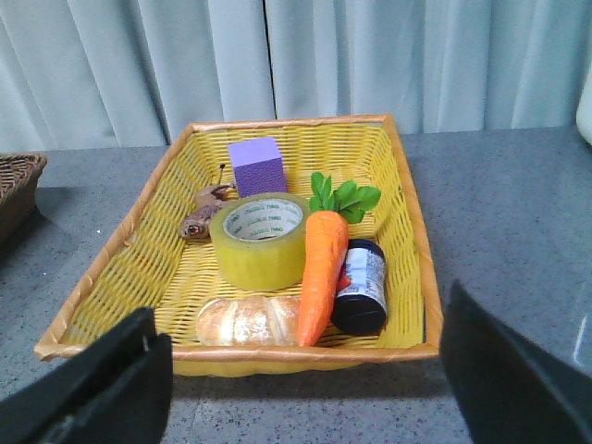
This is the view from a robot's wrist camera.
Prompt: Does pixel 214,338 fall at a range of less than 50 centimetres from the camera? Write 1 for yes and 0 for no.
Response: 1

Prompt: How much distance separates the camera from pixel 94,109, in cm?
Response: 76.2 centimetres

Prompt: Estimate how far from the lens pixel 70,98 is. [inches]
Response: 29.6 inches

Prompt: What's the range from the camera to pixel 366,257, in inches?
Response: 15.9 inches

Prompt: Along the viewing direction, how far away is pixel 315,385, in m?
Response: 0.360 metres

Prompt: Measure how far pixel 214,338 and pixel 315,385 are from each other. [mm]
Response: 89 millimetres

